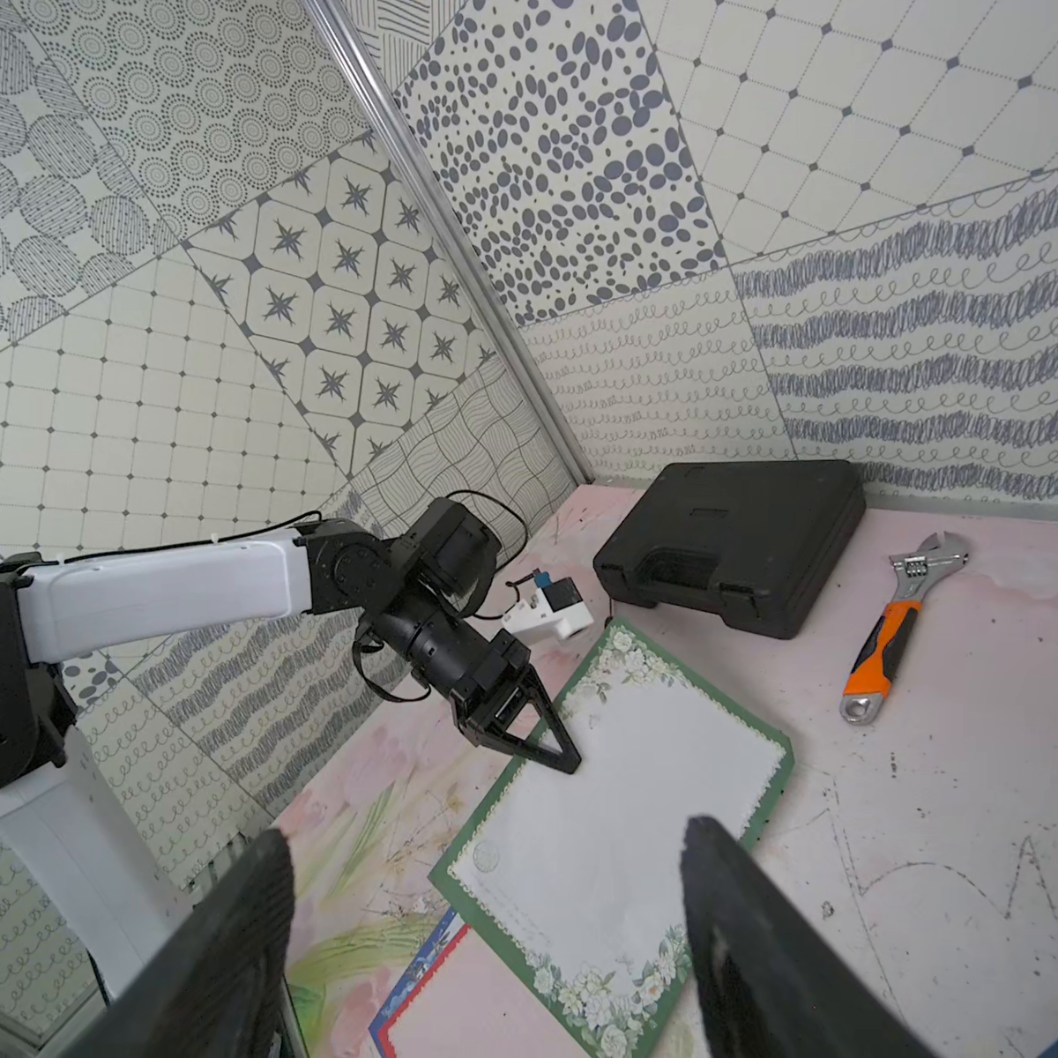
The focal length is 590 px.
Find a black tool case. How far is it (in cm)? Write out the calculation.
Location: (731, 538)
Opposite edges: (633, 508), (839, 555)
Span in the image = sqrt((839 - 633)^2 + (555 - 508)^2) = 211 px
Actual span ≈ 22.6 cm
Depth = focal length * actual span / span in the image = 590 * 22.6 / 211 = 63.2 cm
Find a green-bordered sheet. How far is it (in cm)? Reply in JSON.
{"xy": [561, 865], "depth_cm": 45.8}
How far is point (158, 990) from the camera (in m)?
0.064
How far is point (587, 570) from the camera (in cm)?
80.8
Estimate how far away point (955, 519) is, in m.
0.551
